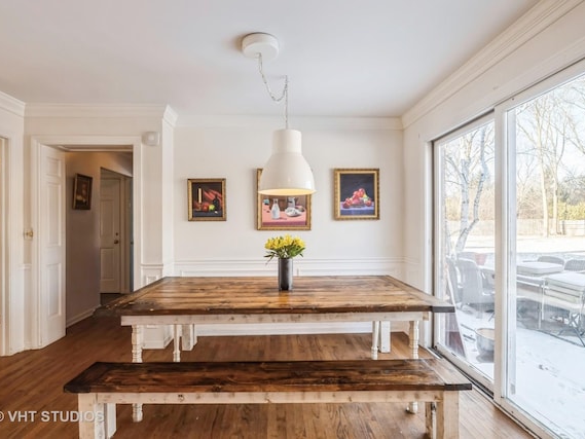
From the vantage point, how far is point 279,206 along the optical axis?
3.68m

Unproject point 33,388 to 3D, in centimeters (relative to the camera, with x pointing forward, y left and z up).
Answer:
(249, 198, -129)

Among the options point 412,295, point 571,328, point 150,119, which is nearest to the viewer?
point 571,328

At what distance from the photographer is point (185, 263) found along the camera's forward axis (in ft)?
11.9

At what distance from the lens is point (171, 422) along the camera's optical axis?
2.09m

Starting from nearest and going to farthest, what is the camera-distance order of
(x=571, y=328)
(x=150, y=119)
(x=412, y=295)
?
(x=571, y=328) < (x=412, y=295) < (x=150, y=119)

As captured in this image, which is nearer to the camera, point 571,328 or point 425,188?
point 571,328

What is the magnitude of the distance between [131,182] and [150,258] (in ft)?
9.68

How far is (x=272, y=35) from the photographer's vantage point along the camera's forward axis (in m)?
2.02

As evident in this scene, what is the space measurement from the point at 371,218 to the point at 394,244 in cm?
40

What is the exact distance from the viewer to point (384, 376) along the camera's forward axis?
1760mm

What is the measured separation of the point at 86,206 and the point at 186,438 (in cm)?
342

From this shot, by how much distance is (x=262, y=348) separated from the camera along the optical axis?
3.27m

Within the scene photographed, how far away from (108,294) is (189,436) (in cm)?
430

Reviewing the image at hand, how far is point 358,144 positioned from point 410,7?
1.99m

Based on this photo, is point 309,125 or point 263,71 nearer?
point 263,71

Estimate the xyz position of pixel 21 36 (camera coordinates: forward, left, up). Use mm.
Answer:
(1974, 1648, 1110)

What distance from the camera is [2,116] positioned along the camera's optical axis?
2.96m

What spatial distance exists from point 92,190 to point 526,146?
4.74m

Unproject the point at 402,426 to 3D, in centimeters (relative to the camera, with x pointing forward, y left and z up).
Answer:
(206, -68, -128)

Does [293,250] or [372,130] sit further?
[372,130]

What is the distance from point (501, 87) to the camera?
217 centimetres

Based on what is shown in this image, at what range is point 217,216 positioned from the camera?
3.64 m
